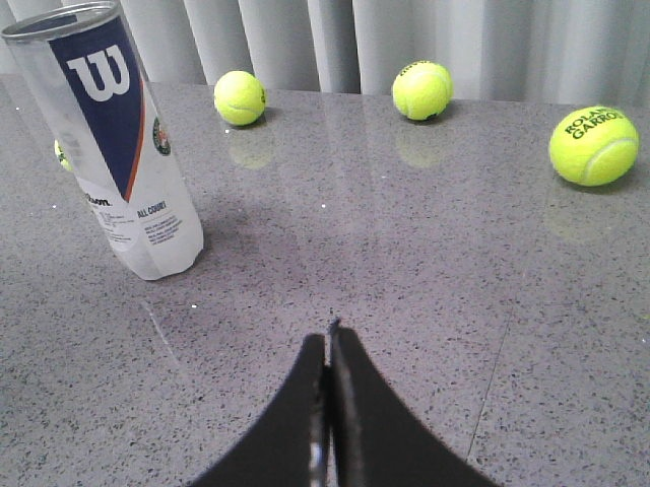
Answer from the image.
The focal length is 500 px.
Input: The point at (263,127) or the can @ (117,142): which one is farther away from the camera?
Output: the point at (263,127)
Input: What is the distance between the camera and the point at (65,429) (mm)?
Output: 322 millimetres
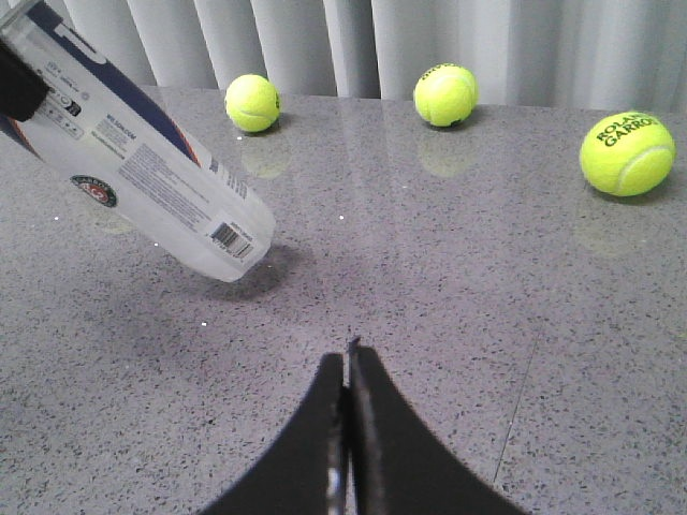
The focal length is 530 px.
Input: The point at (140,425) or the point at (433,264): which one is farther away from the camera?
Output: the point at (433,264)
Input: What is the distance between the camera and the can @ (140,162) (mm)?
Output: 325 millimetres
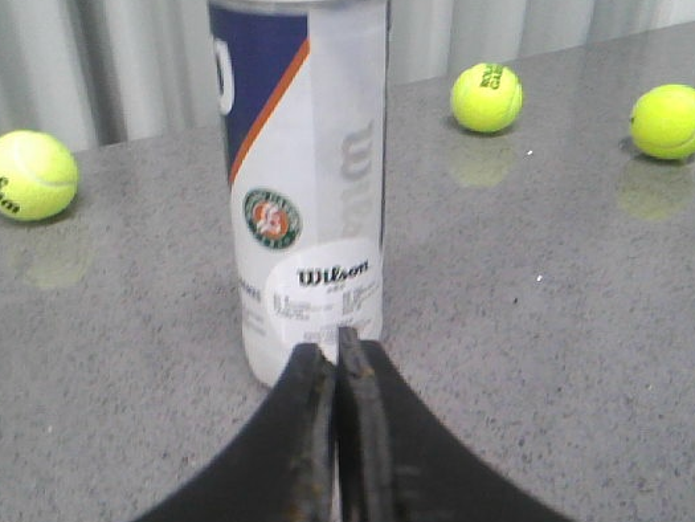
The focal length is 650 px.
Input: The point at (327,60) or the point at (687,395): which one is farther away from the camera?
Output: the point at (687,395)
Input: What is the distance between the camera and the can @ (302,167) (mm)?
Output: 263 millimetres
